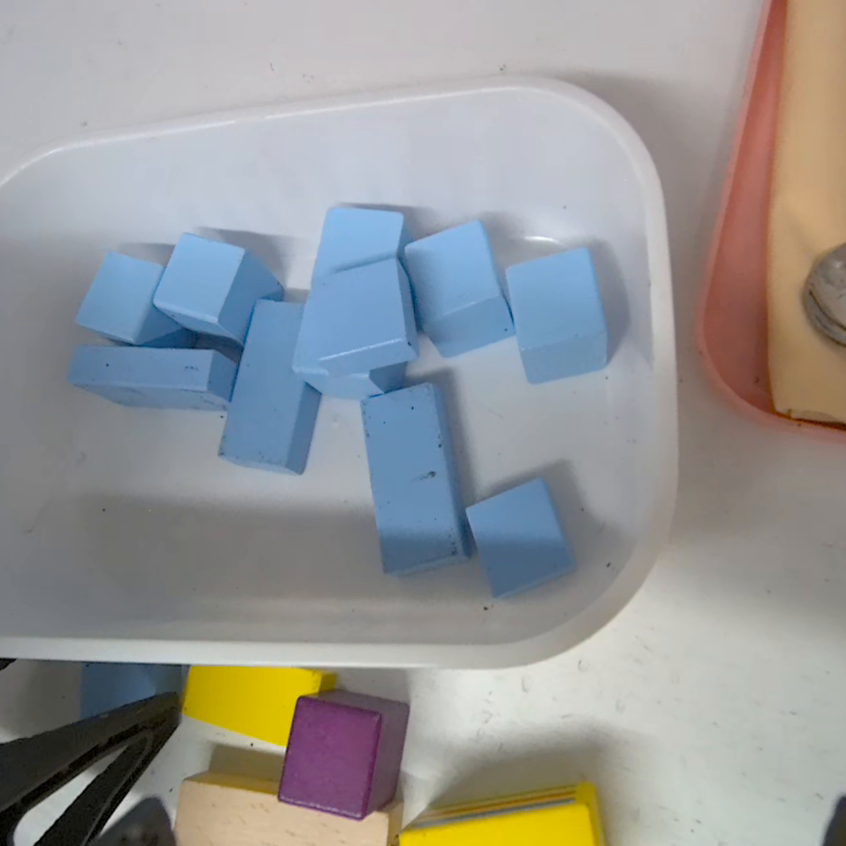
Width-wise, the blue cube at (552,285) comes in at 1.1 inches.
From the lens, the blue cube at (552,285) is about 8.6 inches away.
